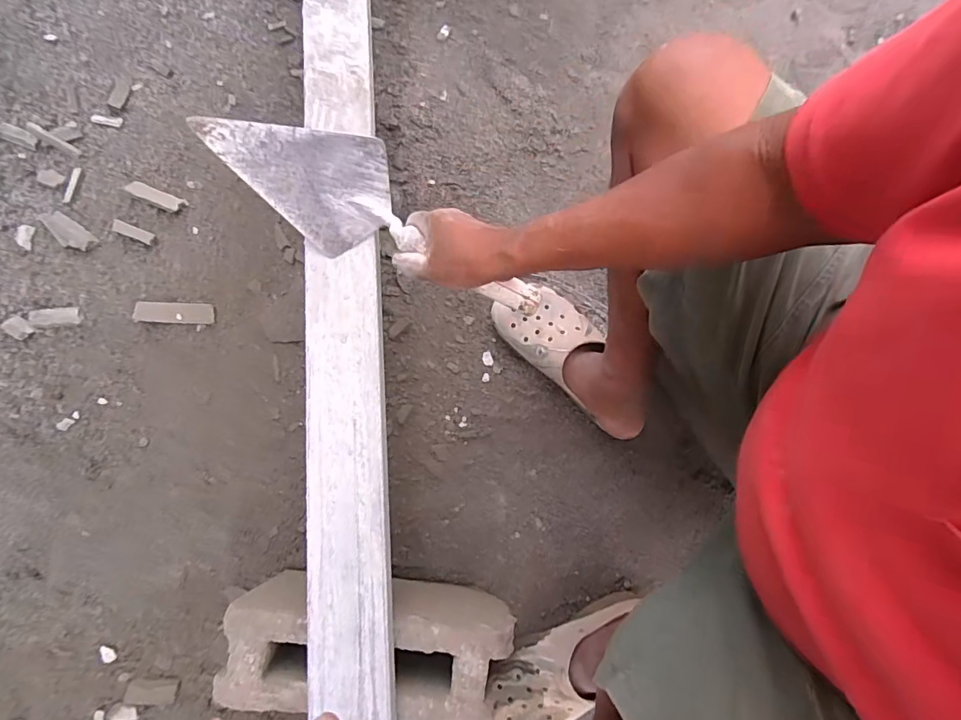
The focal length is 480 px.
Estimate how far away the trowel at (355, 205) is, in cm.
50.8
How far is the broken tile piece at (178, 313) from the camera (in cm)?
71.0
